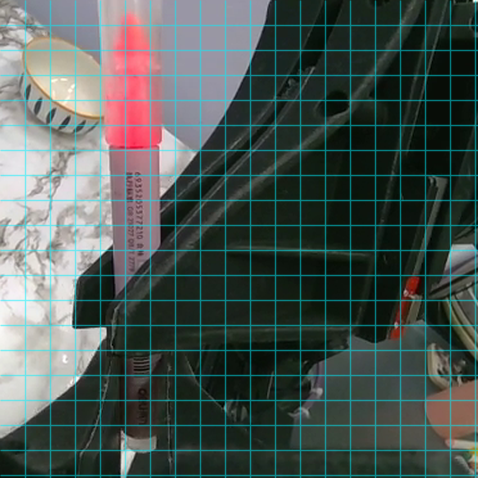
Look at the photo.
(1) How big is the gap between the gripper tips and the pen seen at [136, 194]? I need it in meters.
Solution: 0.056m
